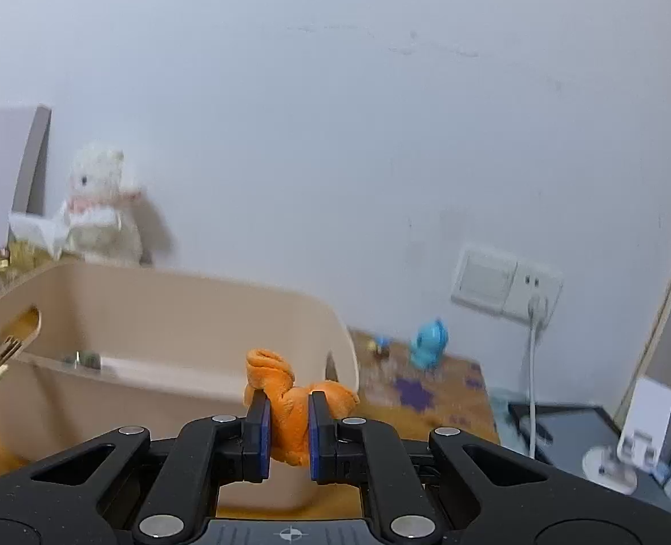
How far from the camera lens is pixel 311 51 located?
0.554 m

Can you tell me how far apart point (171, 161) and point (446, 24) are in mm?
467

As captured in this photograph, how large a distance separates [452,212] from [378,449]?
1.788 feet

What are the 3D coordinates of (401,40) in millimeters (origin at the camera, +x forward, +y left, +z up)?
(534, -99, 328)

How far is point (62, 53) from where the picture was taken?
0.591 metres

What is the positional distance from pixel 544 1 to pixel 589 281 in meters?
0.429

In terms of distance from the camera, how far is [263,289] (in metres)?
0.412

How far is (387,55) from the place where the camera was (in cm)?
54.3

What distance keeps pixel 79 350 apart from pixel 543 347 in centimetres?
65.0

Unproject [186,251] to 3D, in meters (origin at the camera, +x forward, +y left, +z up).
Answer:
(0.663, 0.241, 0.035)

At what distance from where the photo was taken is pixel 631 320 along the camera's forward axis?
0.584 m

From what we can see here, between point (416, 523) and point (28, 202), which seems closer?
point (416, 523)

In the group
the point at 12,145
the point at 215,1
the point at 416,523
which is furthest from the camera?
the point at 12,145

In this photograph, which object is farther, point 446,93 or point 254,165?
point 254,165

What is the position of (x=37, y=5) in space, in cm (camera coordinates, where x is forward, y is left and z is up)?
(56.7, 56.8, 55.4)

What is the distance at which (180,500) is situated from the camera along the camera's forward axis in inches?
2.31

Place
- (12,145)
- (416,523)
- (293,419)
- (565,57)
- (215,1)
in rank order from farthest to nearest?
(12,145)
(215,1)
(565,57)
(293,419)
(416,523)

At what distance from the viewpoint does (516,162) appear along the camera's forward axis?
55.6cm

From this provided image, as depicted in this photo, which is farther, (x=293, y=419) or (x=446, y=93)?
(x=446, y=93)

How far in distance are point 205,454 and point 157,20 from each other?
0.712 meters

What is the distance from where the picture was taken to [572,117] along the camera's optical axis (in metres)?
0.524

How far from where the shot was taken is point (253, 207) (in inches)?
24.73

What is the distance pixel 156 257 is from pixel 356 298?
341 mm
